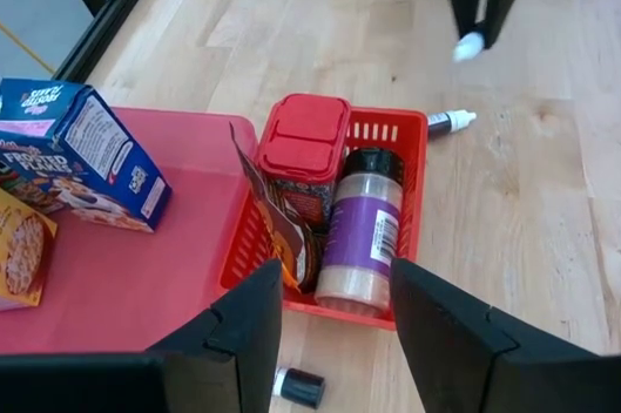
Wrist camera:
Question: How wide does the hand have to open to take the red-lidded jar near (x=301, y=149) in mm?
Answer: It measures about 52mm.

